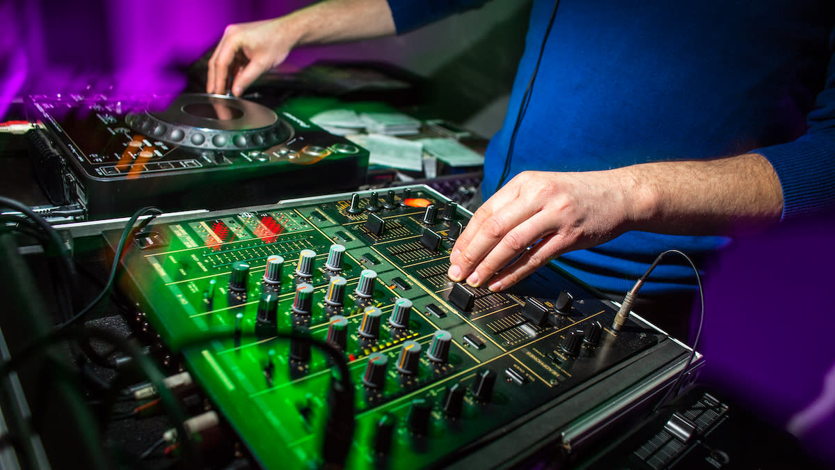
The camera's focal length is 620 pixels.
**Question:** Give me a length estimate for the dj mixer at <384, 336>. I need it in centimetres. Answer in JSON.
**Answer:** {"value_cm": 43}

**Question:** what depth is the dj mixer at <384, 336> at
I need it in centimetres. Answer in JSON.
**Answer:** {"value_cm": 46}

